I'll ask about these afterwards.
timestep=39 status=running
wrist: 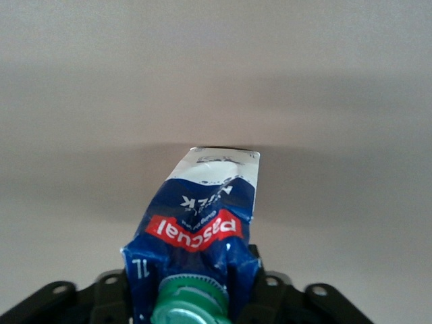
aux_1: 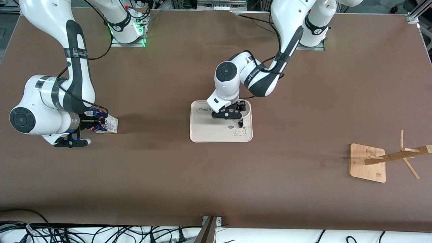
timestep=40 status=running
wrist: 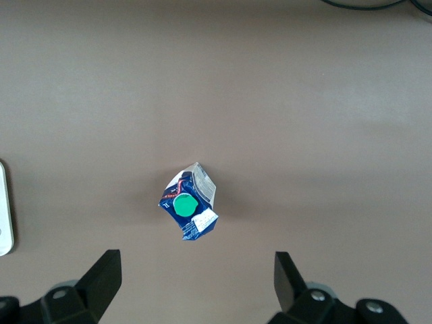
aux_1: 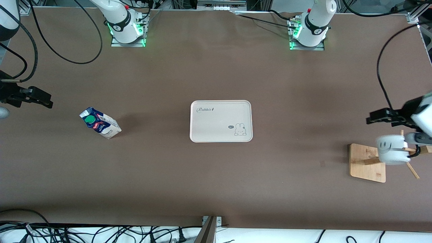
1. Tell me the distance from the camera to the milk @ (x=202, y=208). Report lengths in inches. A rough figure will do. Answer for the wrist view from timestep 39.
That's 5 inches.
